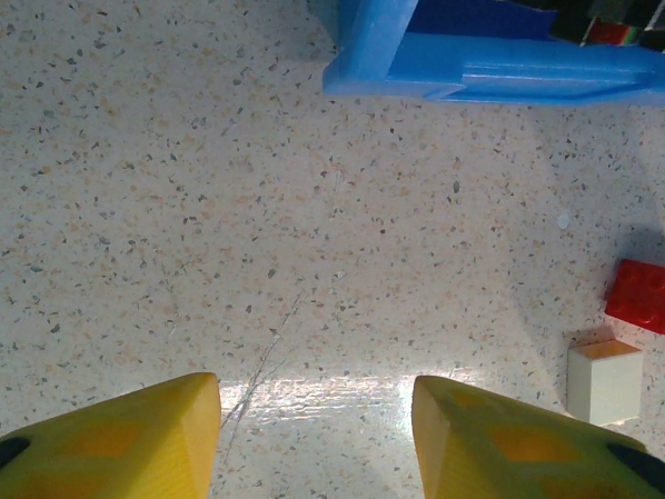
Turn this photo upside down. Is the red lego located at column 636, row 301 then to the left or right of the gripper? Left.
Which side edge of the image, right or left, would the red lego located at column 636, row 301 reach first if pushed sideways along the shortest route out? Right.
